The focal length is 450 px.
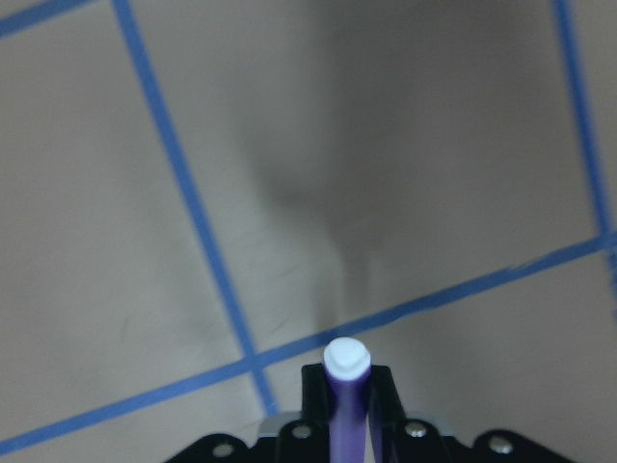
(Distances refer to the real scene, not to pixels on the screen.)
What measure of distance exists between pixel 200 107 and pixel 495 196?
194 millimetres

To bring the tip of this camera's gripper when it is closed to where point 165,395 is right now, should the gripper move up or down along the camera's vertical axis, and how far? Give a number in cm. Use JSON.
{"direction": "down", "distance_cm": 5.0}

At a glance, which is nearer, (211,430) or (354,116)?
(354,116)

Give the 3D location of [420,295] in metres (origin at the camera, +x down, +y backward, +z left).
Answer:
(0.041, -0.294, -0.072)

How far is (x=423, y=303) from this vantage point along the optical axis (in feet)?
0.960

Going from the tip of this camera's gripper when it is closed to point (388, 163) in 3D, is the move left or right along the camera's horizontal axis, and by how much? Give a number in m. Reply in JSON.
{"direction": "right", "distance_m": 0.036}

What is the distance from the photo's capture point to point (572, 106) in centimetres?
28.2

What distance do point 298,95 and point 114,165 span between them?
0.400ft

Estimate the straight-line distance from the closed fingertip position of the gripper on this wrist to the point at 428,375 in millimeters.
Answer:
161

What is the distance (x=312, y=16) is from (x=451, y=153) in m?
0.120

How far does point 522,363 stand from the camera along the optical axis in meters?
0.304

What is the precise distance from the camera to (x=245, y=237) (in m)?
0.285

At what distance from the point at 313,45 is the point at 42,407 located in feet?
0.959

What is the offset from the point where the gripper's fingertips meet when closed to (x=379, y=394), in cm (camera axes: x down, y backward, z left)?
(-1.0, 2.9, -0.8)

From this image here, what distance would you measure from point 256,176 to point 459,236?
5.35 inches

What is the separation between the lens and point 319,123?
27.8cm

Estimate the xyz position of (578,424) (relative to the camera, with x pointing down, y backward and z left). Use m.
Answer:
(0.135, -0.314, -0.189)

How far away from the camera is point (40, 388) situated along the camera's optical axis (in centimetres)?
29.4

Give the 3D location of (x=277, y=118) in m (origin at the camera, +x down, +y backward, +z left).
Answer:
(-0.071, -0.276, 0.021)

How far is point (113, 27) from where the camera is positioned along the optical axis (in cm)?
26.7

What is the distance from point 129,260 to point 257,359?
10.4 centimetres

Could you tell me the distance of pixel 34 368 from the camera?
0.292 meters

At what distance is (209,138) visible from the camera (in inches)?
10.89

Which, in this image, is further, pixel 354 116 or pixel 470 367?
pixel 470 367
